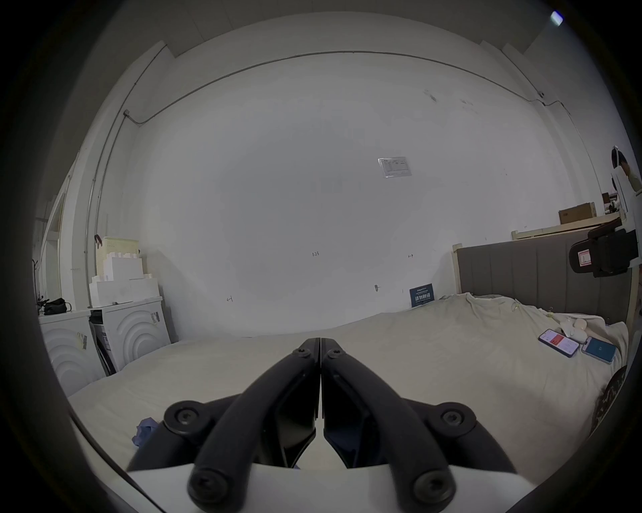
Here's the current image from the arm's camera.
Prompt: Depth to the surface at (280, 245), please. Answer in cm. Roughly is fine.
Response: 119 cm.

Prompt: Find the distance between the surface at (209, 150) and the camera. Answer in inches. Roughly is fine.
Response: 49 in.

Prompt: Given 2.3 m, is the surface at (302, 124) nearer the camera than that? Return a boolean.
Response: True

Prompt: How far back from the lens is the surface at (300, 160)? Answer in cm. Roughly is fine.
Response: 122 cm.

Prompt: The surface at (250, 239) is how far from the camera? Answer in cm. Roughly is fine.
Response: 120 cm.

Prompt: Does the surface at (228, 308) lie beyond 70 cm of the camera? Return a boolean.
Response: True

